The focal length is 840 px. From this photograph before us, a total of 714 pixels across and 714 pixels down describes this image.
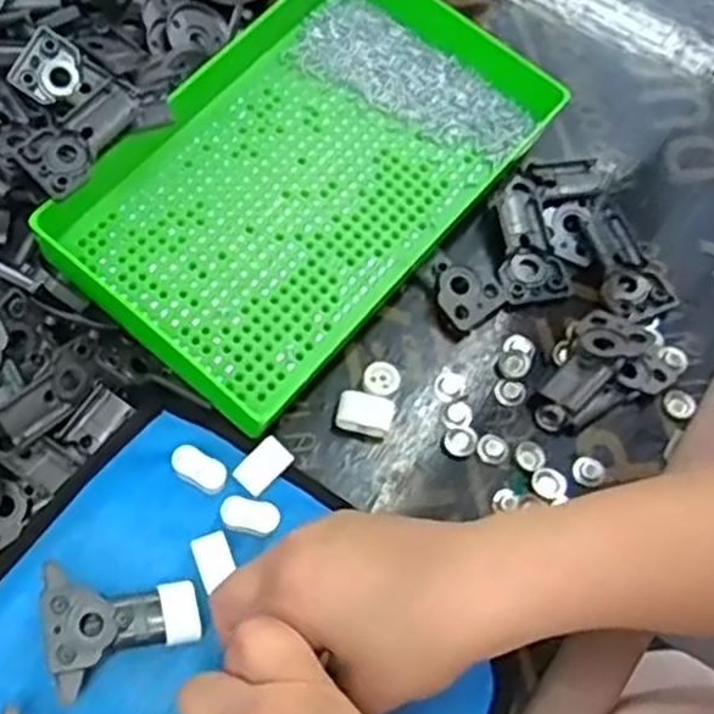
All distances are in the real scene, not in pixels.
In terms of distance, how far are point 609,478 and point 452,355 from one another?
0.302 ft

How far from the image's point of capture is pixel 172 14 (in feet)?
1.534

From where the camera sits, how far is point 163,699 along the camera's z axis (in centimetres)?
33.8

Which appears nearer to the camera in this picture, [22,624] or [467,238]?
[22,624]

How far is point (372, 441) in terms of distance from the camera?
1.336 ft

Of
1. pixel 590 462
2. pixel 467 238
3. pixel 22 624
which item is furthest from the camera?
pixel 467 238

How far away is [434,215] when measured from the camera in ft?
1.481

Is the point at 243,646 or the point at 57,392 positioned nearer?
the point at 243,646

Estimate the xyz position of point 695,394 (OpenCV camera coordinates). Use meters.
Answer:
(0.160, 0.019, 0.445)

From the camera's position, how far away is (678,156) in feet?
1.657

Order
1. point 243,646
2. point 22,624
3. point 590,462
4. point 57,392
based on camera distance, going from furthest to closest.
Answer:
1. point 590,462
2. point 57,392
3. point 22,624
4. point 243,646

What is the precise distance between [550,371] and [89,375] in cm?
22.6

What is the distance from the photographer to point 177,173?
0.429m

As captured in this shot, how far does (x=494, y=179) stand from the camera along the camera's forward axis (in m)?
0.463

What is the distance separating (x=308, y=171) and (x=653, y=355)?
194mm

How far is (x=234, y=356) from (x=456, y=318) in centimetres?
11.3

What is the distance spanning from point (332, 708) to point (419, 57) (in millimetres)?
349

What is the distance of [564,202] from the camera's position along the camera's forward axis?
46.7cm

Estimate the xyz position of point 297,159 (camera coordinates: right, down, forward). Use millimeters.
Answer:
(-33, -103, 446)

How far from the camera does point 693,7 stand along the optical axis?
0.553 m

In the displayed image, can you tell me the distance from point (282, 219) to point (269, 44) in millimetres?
114

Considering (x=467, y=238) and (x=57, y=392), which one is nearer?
(x=57, y=392)

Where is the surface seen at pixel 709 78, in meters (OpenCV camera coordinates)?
(0.193, -0.156, 0.528)
